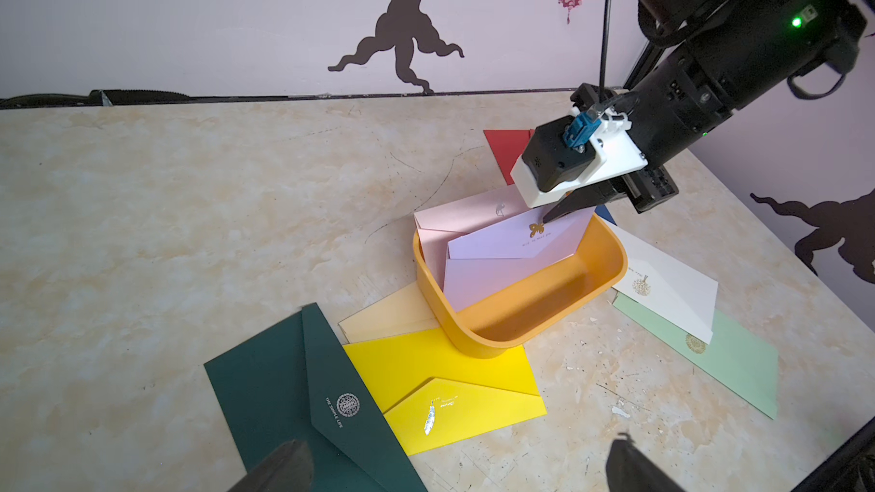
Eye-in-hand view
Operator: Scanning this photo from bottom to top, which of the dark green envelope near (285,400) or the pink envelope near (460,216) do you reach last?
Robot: the pink envelope
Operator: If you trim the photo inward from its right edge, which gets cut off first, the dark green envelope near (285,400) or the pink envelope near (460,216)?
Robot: the pink envelope
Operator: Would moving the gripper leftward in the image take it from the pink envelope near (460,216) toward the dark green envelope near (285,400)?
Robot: yes
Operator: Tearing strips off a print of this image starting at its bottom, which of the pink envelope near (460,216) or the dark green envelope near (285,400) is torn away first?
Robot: the dark green envelope
